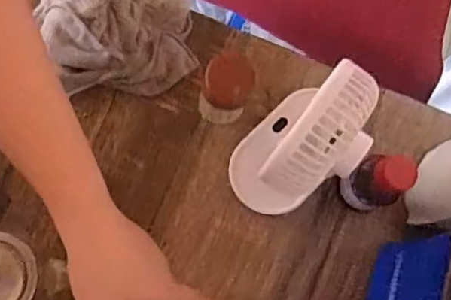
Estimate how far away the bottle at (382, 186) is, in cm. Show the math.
Edges: (339, 182), (415, 181)
Actual span ~ 7.0 cm
Span in the image = sqrt((415 - 339)**2 + (182 - 181)**2) = 76 px
Focal length ~ 590 px
Depth = focal length * actual span / span in the image = 590 * 7.0 / 76 = 54.3 cm
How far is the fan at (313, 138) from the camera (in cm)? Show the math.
Edges: (231, 191), (380, 91)
Actual span ~ 15.8 cm
Span in the image = sqrt((380 - 231)**2 + (191 - 91)**2) = 179 px
Depth = focal length * actual span / span in the image = 590 * 15.8 / 179 = 52.1 cm
